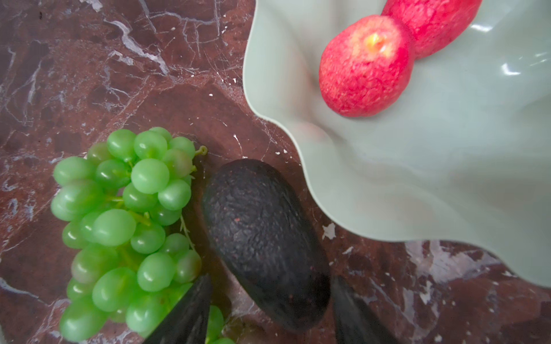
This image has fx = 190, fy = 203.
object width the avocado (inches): 1.8
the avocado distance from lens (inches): 3.6
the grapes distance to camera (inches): 4.1
